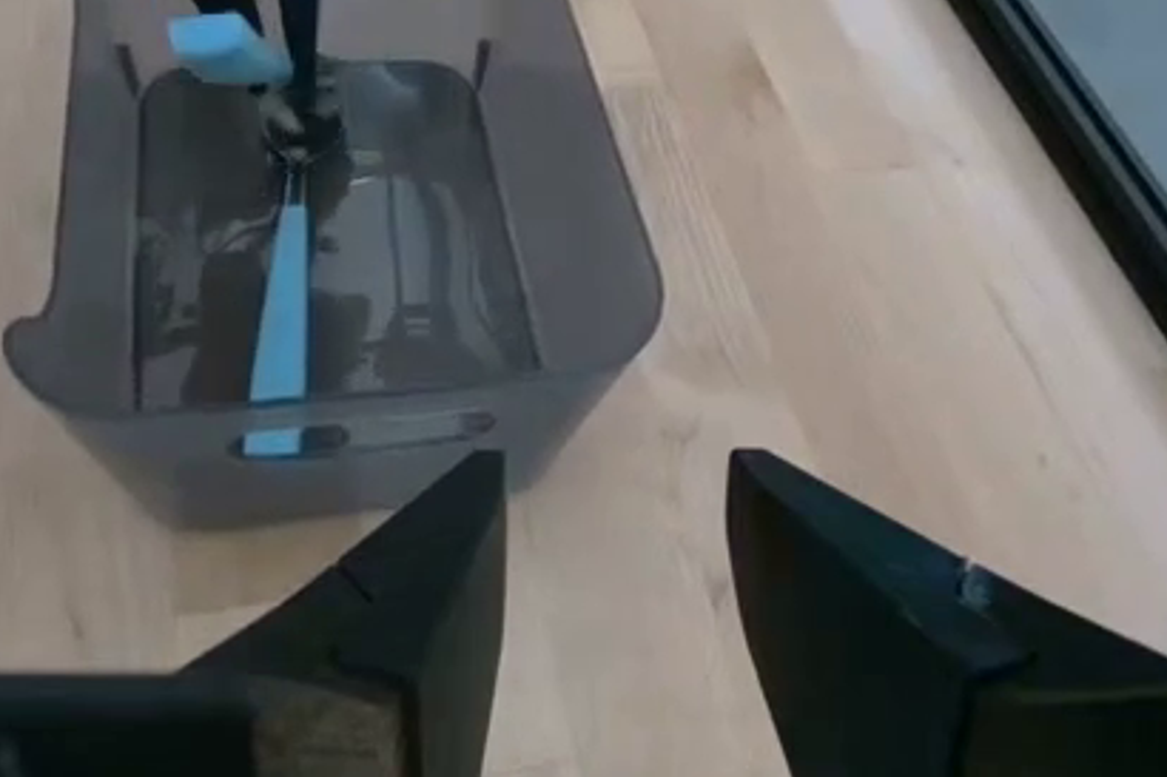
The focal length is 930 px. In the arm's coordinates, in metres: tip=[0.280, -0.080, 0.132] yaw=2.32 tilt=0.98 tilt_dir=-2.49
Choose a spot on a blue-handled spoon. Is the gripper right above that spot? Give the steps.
Blue-handled spoon: at (280, 323)
Where the gripper would land: (485, 737)
Offset right in the picture ~ -0.065 m
Offset up in the picture ~ 0.107 m
Picture right, in the arm's axes = (cos(yaw), sin(yaw)) = (cos(2.32), sin(2.32)) = (-0.681, 0.732)
Picture up, in the arm's axes = (-sin(yaw), cos(yaw)) = (-0.732, -0.681)
Move = offset right * picture right + offset up * picture up = -0.065 * (-0.681, 0.732) + 0.107 * (-0.732, -0.681) = (-0.034, -0.120) m
Target = tip + move = (0.280, -0.080) + (-0.034, -0.120) = (0.246, -0.200) m
Distance to move = sqrt((-0.034)**2 + (-0.120)**2) = 0.125 m
Lined up (within 0.02 m)? 0.125 >= 0.02, so no
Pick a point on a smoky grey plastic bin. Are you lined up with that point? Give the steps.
Smoky grey plastic bin: at (593, 237)
Where the gripper would land: (485, 737)
Offset right in the picture ~ 0.017 m
Offset up in the picture ~ 0.105 m
Picture right, in the arm's axes = (cos(yaw), sin(yaw)) = (cos(2.32), sin(2.32)) = (-0.681, 0.732)
Picture up, in the arm's axes = (-sin(yaw), cos(yaw)) = (-0.732, -0.681)
Move = offset right * picture right + offset up * picture up = 0.017 * (-0.681, 0.732) + 0.105 * (-0.732, -0.681) = (-0.088, -0.059) m
Target = tip + move = (0.280, -0.080) + (-0.088, -0.059) = (0.192, -0.139) m
Distance to move = sqrt((-0.088)**2 + (-0.059)**2) = 0.106 m
Lined up (within 0.02 m)? 0.106 >= 0.02, so no
